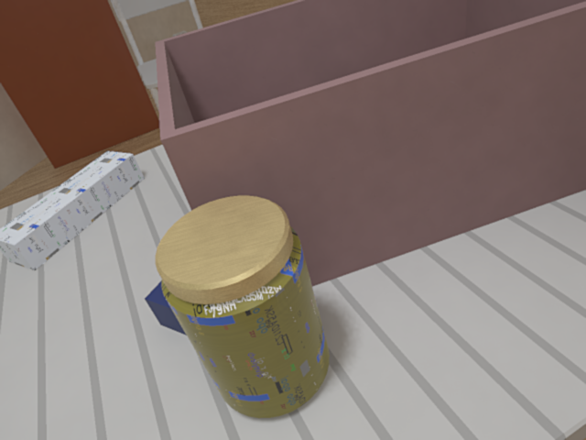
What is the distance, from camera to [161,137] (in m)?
0.28

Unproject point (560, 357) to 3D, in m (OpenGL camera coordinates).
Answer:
(0.177, -0.091, -0.293)

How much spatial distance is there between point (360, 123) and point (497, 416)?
0.681 feet

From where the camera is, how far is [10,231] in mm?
491

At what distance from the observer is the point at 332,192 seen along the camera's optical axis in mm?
336

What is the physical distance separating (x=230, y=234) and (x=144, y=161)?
1.468ft

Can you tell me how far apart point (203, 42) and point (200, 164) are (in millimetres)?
253

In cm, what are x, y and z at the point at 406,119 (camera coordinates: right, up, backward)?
(8.1, 7.2, -31.7)

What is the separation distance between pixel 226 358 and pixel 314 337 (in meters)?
0.06

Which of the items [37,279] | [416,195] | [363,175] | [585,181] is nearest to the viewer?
[363,175]

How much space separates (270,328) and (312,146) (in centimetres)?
13.1

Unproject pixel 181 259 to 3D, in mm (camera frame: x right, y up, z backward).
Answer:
(-61, -22, -243)

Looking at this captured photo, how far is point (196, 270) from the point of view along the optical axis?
233 mm

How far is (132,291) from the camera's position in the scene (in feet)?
1.42

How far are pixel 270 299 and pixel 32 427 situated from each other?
0.787 feet

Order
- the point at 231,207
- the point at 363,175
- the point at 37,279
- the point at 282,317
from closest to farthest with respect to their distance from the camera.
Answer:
the point at 282,317, the point at 231,207, the point at 363,175, the point at 37,279

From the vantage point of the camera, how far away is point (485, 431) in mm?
267

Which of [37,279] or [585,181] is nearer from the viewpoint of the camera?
[585,181]

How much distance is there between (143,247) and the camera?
1.589 ft

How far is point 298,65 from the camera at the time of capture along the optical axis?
20.87 inches

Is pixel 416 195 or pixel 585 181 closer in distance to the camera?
pixel 416 195

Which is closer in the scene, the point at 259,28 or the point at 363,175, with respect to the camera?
the point at 363,175

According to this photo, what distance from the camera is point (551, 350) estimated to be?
11.72 inches
